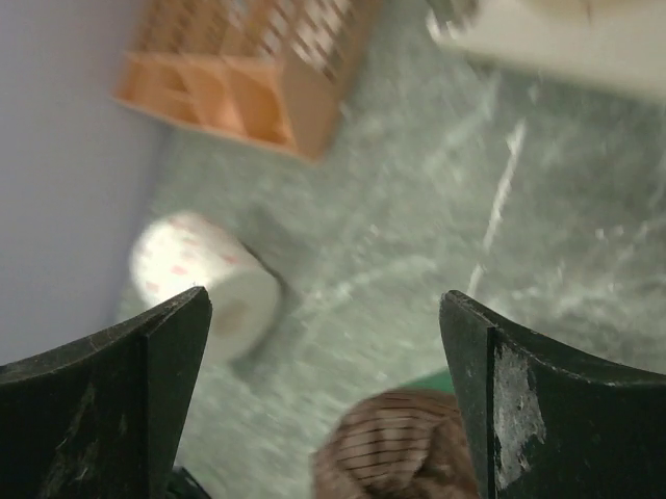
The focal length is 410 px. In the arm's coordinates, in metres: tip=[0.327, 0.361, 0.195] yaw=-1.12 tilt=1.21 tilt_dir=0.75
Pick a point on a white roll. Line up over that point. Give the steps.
White roll: at (183, 252)
Spot straight below the gripper: (495, 317)
Error right in the picture ≈ -0.247 m
Error up in the picture ≈ 0.062 m
Picture right, in the arm's axes = (cos(yaw), sin(yaw)) = (cos(-1.12), sin(-1.12)) = (0.436, -0.900)
Picture up, in the arm's axes = (-sin(yaw), cos(yaw)) = (0.900, 0.436)
Move = error right * picture right + error up * picture up = -0.247 * (0.436, -0.900) + 0.062 * (0.900, 0.436) = (-0.052, 0.249) m
Target = tip + move = (0.327, 0.361) + (-0.052, 0.249) = (0.275, 0.610) m
Length of the move = sqrt((-0.052)^2 + 0.249^2) = 0.254 m
Lined up before the move (within 0.02 m)? 0.254 >= 0.02, so no
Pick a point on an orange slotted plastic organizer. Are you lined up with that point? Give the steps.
Orange slotted plastic organizer: at (257, 72)
Spot straight below the gripper: (495, 317)
Error right in the picture ≈ -0.176 m
Error up in the picture ≈ 0.229 m
Picture right, in the arm's axes = (cos(yaw), sin(yaw)) = (cos(-1.12), sin(-1.12)) = (0.436, -0.900)
Picture up, in the arm's axes = (-sin(yaw), cos(yaw)) = (0.900, 0.436)
Move = error right * picture right + error up * picture up = -0.176 * (0.436, -0.900) + 0.229 * (0.900, 0.436) = (0.129, 0.258) m
Target = tip + move = (0.327, 0.361) + (0.129, 0.258) = (0.456, 0.619) m
Length of the move = sqrt(0.129^2 + 0.258^2) = 0.288 m
Lined up (within 0.02 m)? 0.288 >= 0.02, so no
